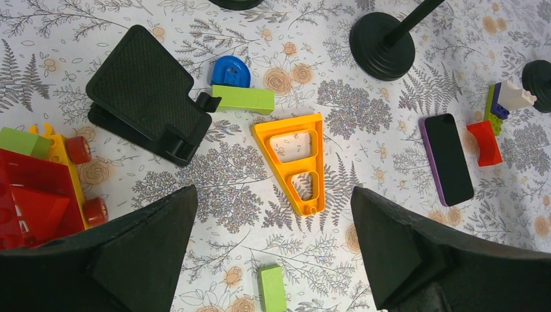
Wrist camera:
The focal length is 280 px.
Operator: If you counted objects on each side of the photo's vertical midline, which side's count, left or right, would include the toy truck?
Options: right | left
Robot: left
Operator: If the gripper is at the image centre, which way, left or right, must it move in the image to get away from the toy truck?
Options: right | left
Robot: right
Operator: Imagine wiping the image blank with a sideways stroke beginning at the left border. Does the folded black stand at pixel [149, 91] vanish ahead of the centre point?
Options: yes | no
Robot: yes
